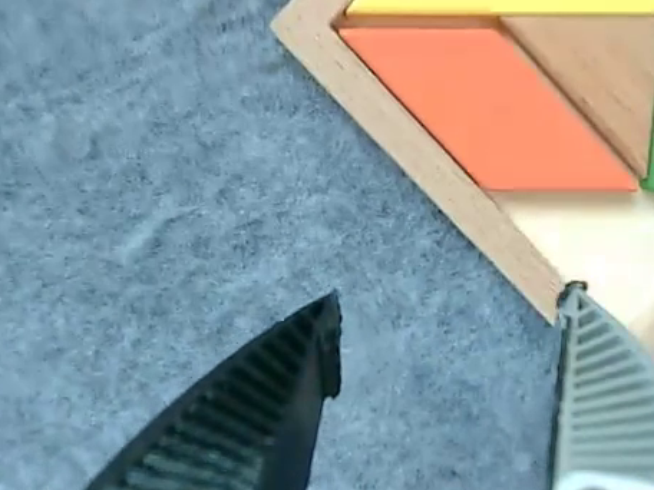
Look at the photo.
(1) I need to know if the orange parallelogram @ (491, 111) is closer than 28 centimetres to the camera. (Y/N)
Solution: Y
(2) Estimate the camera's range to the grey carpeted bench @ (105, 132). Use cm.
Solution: Close to 16.4 centimetres.
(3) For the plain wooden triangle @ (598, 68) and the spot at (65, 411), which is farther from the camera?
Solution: The spot at (65, 411) is further.
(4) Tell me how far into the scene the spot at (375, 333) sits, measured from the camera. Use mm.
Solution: I'd say 166 millimetres.
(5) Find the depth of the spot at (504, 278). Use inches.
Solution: It's roughly 6.2 inches from the lens.
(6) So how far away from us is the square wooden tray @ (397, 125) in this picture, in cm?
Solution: It's 15.1 centimetres away.
